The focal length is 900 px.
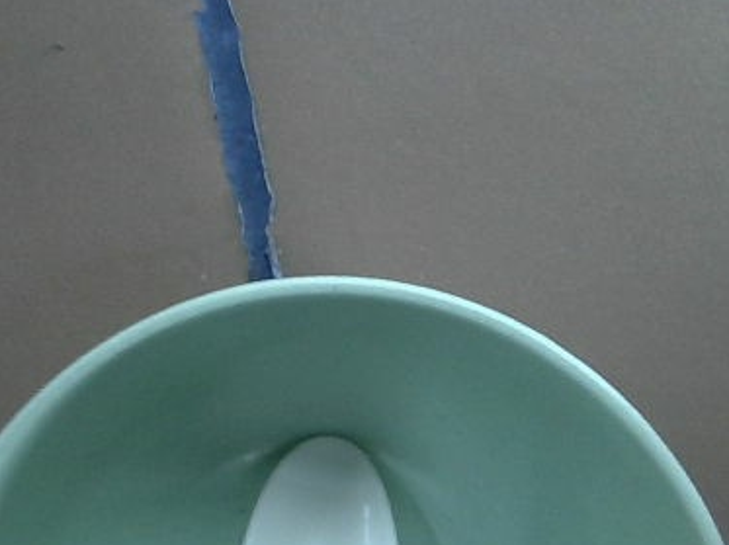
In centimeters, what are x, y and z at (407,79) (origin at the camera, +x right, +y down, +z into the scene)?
(1.0, -4.6, 21.6)

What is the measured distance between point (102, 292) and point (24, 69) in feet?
0.184

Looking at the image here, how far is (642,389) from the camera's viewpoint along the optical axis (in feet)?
0.692

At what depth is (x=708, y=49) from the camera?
0.739ft

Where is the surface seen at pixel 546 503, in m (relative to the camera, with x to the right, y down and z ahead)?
(0.034, 0.044, 0.174)

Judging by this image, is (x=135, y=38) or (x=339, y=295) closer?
(x=339, y=295)

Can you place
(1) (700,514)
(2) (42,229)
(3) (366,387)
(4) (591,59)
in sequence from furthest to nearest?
(4) (591,59), (2) (42,229), (3) (366,387), (1) (700,514)

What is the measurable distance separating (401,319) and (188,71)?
0.092 metres

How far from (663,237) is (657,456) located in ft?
0.264

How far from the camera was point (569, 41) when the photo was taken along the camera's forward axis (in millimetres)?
222

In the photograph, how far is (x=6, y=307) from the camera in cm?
19.8

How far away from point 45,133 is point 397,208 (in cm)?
8.4

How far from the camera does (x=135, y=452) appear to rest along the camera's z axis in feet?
0.556

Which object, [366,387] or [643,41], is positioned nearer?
[366,387]

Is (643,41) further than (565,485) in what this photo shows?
Yes

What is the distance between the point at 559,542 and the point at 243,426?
0.065 metres

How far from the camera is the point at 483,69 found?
0.717 ft

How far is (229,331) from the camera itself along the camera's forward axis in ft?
0.507

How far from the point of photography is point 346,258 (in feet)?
0.682

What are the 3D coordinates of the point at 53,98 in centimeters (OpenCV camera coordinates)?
(-7.2, -4.1, 20.6)

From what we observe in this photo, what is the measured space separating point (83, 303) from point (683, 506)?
12.9 cm

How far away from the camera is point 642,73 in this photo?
0.223 m

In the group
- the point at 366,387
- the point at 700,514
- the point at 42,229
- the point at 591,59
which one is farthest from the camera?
the point at 591,59
